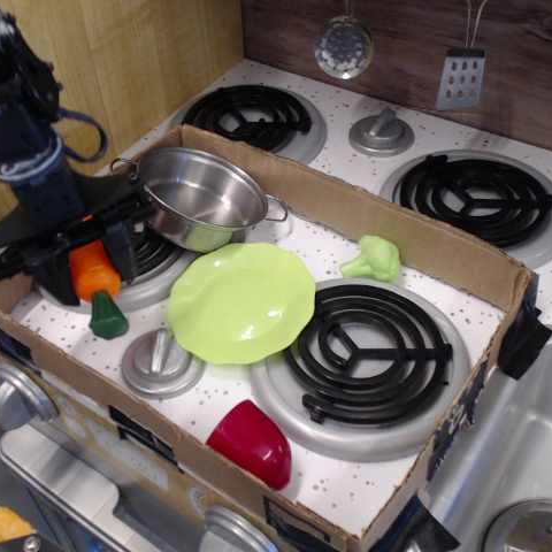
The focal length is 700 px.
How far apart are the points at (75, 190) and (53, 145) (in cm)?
3.0
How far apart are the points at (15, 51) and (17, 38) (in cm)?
1.2
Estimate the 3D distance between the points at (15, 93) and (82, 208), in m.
0.08
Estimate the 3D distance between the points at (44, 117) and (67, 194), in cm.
4.5
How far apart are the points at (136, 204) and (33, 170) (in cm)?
7.7
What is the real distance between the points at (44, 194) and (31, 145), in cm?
3.3
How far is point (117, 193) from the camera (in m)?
0.39
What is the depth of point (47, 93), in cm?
34.5
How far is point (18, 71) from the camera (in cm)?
31.2
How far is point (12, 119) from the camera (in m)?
0.33
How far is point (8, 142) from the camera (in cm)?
34.0
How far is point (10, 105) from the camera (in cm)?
32.5
